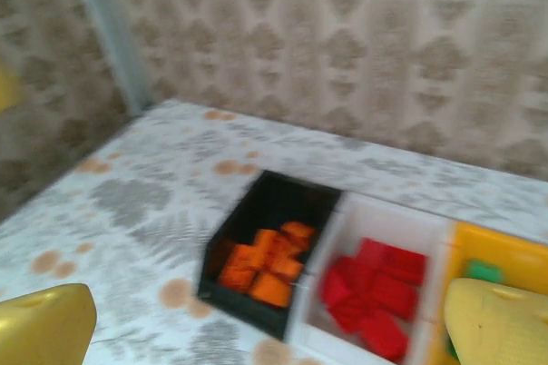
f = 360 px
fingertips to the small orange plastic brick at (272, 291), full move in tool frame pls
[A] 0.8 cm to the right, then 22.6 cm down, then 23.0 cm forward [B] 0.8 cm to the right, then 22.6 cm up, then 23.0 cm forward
A
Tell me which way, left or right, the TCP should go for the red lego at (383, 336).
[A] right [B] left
A
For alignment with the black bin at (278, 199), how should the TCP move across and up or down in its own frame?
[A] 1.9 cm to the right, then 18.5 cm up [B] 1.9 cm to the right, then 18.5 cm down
B
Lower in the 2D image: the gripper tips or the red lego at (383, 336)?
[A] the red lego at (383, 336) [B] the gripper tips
A
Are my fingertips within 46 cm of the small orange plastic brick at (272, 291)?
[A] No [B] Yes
B
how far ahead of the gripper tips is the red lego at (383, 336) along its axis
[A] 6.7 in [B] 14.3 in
A
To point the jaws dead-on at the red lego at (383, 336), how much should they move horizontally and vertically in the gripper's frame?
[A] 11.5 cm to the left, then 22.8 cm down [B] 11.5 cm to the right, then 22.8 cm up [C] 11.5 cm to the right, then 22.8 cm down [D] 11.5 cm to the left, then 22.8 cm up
C
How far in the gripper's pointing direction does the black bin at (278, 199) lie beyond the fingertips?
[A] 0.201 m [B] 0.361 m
B
